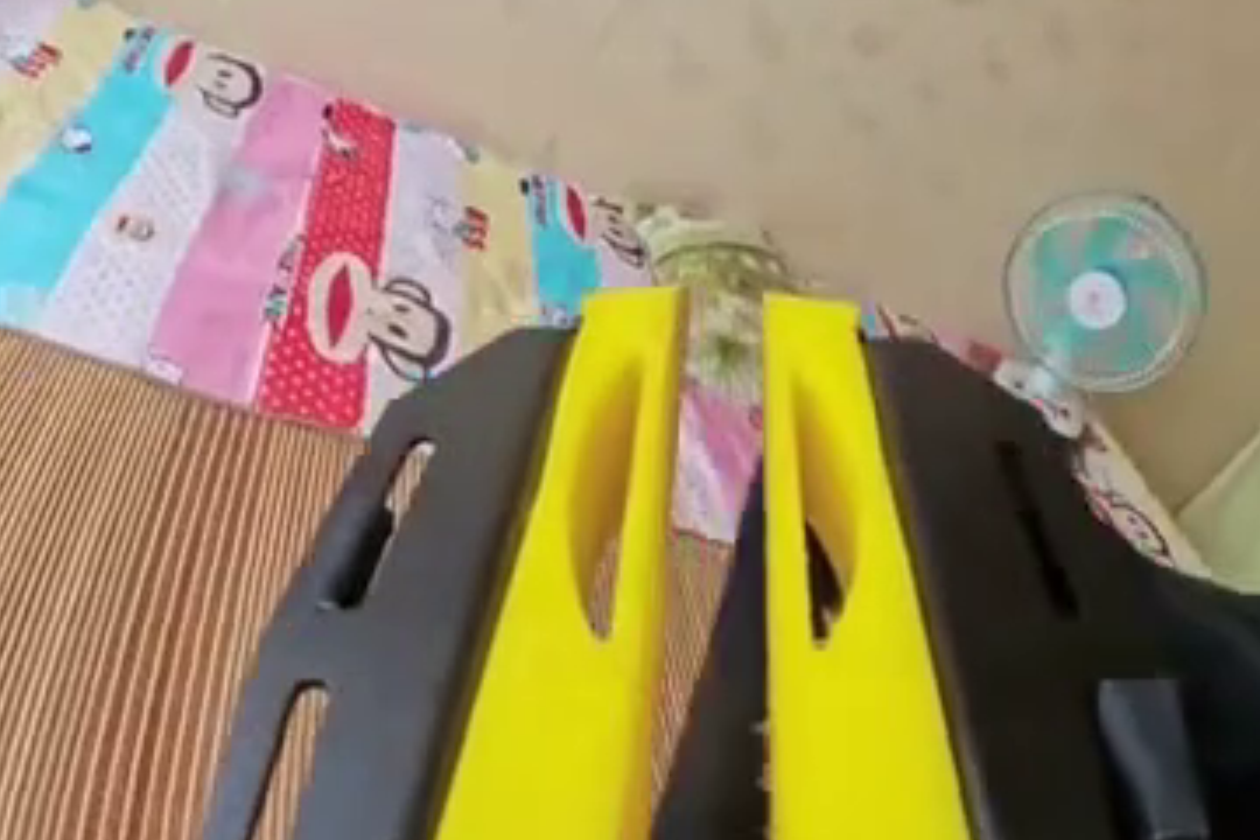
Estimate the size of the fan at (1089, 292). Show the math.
Actual span ≈ 44.6 cm
Edges: (1009, 292), (1202, 292)
Span in the image = 1202 − 1009 = 193 px
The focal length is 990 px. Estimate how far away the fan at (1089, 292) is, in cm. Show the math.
Depth = focal length × actual span / span in the image = 990 × 44.6 / 193 = 228.8 cm
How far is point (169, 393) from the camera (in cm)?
106.6
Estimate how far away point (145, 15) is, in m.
1.739
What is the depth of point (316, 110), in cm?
182.2
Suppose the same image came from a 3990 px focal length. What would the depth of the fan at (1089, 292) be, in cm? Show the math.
Depth = focal length × actual span / span in the image = 3990 × 44.6 / 193 = 922.0 cm
